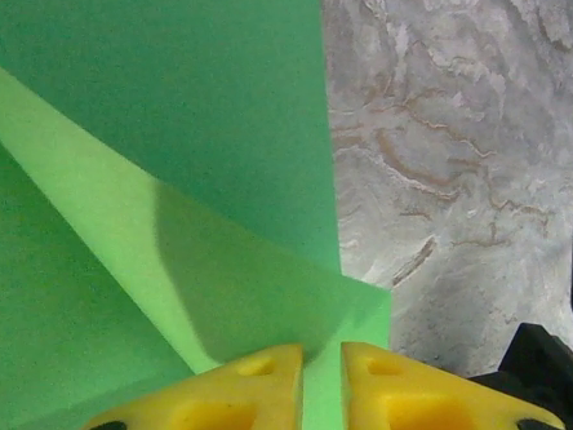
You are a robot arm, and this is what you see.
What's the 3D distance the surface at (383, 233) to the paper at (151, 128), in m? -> My estimate is 0.088 m.
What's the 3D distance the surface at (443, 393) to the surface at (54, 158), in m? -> My estimate is 0.065 m.
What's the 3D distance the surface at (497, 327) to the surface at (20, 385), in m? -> My estimate is 0.194 m.
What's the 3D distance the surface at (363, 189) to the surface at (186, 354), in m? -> My estimate is 0.071 m.
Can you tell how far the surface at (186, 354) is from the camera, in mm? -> I'd say 96 mm.
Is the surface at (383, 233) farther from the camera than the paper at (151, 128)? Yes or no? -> Yes.
